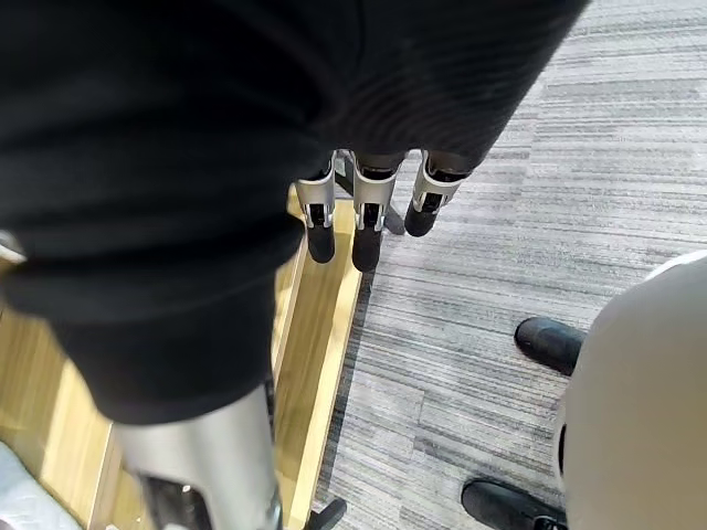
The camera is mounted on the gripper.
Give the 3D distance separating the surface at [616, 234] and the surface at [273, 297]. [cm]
around 58.4 centimeters
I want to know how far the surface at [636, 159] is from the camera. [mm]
around 482 millimeters
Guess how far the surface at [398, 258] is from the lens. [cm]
around 62.6 centimeters
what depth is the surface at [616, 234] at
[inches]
around 19.0 inches
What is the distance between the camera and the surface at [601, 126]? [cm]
around 50.6 centimeters
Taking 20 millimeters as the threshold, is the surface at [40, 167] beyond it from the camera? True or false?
true
